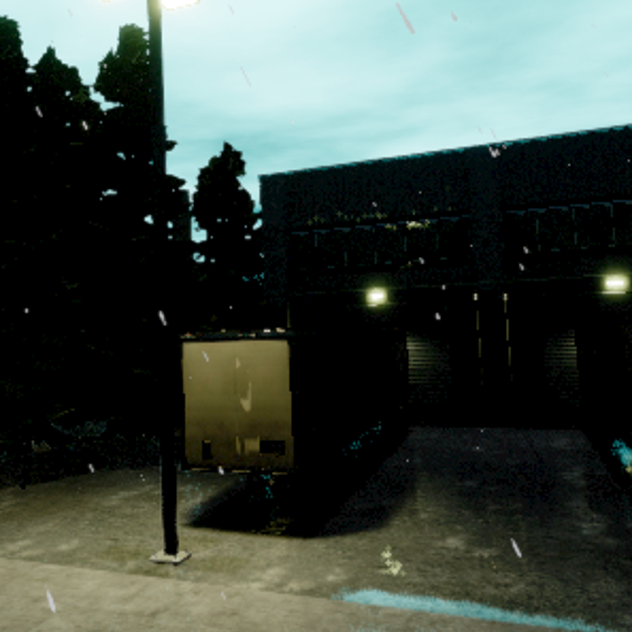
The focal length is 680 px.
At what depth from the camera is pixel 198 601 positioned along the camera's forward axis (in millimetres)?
8815

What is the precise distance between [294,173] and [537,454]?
45.9 ft

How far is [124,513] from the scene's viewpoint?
1368 cm

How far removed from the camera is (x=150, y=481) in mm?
16721

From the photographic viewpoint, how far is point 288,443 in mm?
12169

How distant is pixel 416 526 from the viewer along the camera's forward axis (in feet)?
42.7

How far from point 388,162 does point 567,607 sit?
65.7ft

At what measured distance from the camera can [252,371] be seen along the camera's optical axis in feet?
40.5

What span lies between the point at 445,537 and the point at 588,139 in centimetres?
1779

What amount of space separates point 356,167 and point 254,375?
16.7 m

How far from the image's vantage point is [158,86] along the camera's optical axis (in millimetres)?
11021

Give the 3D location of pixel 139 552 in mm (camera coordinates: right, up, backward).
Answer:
(-3039, -3897, -11258)

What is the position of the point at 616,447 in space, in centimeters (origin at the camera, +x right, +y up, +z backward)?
(813, -360, -2141)

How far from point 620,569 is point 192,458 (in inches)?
269

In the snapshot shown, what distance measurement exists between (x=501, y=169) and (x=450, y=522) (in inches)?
637

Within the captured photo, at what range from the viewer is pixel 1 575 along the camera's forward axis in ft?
31.3

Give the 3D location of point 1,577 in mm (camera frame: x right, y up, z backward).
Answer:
(-4611, -3767, -9446)

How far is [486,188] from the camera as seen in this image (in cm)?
2593
